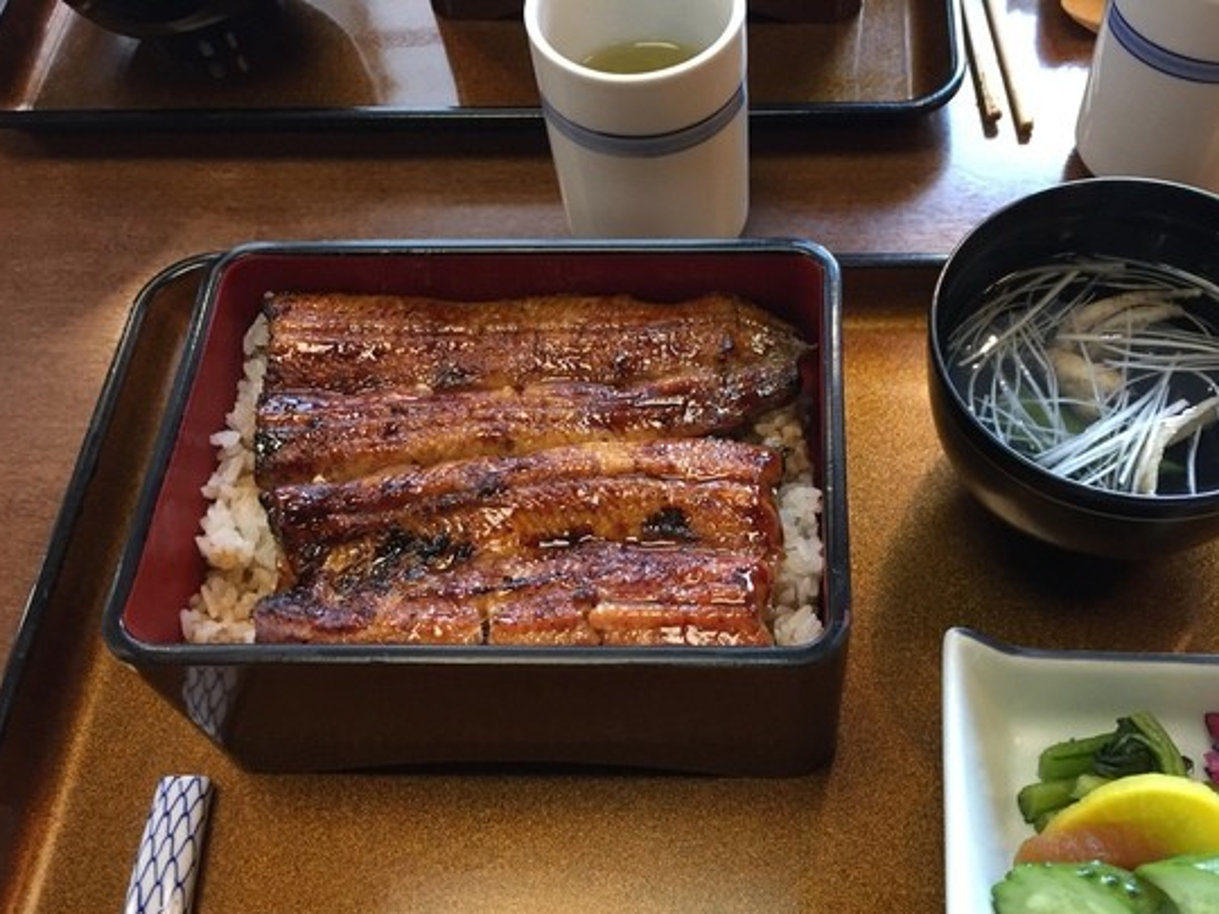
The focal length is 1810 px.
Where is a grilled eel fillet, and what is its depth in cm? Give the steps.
Pixel: (504, 375)
Endpoints: (265, 393), (807, 348)
Span in pixels = √((807 − 265)² + (393 − 348)²) = 544 px
Physical span ≈ 14.2 cm
Distance from the camera = focal length × physical span ÷ span in pixels = 1810 × 14.2 ÷ 544 = 47.2 cm
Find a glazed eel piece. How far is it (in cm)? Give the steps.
Pixel: (509, 339)
Endpoints: (269, 344), (797, 335)
Span in pixels = √((797 − 269)² + (344 − 335)²) = 528 px
Physical span ≈ 13.9 cm
Distance from the camera = focal length × physical span ÷ span in pixels = 1810 × 13.9 ÷ 528 = 47.6 cm
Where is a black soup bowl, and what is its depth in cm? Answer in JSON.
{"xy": [1141, 242], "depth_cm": 47.0}
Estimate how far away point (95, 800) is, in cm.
45.1
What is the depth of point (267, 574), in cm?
45.9
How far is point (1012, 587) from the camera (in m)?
0.473
